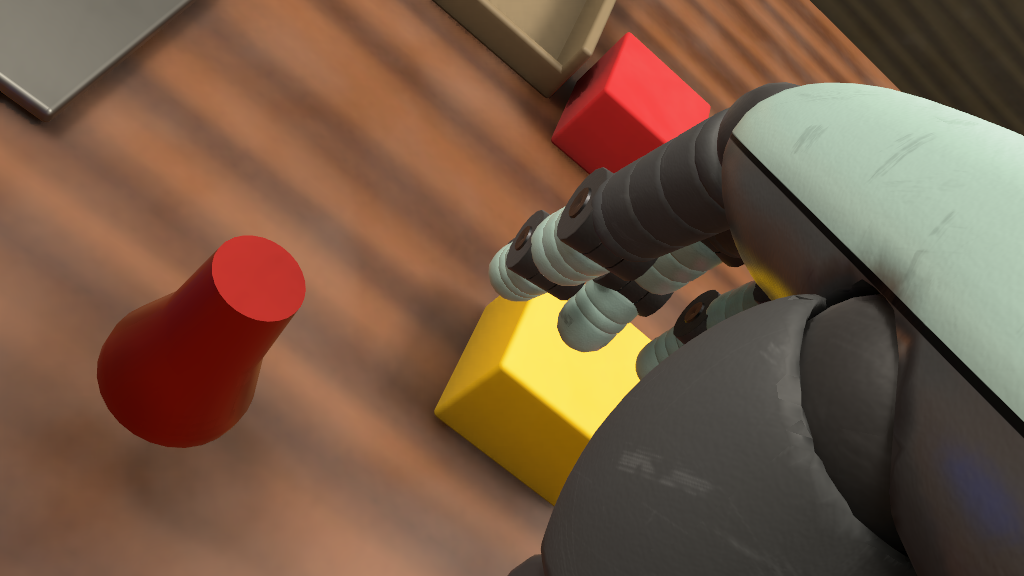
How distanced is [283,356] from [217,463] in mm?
41

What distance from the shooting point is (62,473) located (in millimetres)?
220

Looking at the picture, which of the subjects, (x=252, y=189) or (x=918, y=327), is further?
(x=252, y=189)

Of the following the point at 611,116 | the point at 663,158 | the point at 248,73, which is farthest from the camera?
the point at 611,116

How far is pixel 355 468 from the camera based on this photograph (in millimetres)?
270

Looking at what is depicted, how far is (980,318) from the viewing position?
2.54 inches

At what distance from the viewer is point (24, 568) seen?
0.674ft

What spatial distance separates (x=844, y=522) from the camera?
73 mm

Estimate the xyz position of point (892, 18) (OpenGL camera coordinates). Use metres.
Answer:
(0.782, 0.554, -1.852)

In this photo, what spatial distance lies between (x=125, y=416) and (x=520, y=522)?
0.459ft

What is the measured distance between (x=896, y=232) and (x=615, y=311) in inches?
4.95

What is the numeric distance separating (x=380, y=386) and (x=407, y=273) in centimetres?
4.8

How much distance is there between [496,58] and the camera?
41.9cm

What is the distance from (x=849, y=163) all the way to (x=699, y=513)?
3.8cm

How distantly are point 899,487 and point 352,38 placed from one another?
0.33m

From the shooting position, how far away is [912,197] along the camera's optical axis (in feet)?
0.26

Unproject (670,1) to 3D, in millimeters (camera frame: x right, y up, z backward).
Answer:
(100, 180, -567)

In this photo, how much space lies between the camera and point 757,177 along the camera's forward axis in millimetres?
103

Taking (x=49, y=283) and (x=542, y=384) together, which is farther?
(x=542, y=384)

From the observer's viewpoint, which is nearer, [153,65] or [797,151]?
[797,151]

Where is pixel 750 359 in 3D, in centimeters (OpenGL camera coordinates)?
(2.1, -0.6, -7.8)

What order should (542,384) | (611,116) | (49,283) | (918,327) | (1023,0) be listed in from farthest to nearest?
(1023,0), (611,116), (542,384), (49,283), (918,327)

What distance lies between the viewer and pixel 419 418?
29.3 cm
